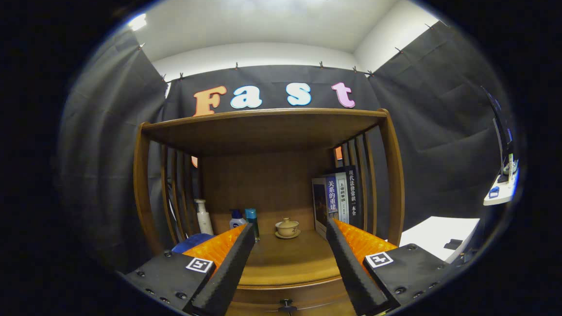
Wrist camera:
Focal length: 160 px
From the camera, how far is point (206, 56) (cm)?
158.2 centimeters

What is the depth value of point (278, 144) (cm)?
56.5 centimeters

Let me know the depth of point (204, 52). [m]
1.608 meters

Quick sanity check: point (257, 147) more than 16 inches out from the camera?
Yep

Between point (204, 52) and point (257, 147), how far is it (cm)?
235.6 centimeters

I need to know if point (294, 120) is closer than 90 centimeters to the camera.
Yep

